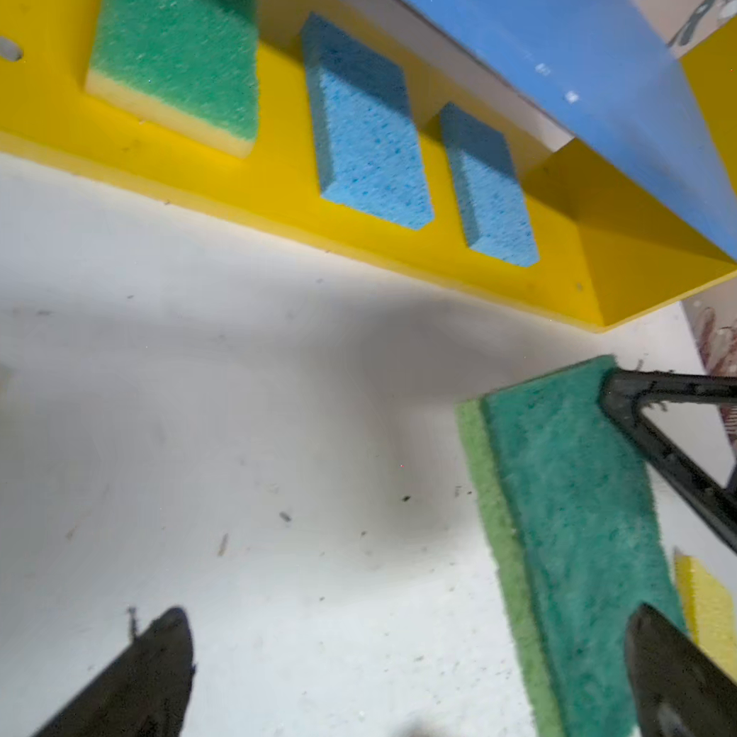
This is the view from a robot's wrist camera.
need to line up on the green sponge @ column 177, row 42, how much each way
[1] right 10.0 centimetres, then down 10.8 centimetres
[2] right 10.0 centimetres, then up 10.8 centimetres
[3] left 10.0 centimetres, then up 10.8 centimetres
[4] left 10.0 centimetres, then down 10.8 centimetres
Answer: 3
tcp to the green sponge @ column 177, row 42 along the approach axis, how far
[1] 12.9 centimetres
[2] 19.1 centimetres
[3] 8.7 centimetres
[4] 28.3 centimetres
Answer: 2
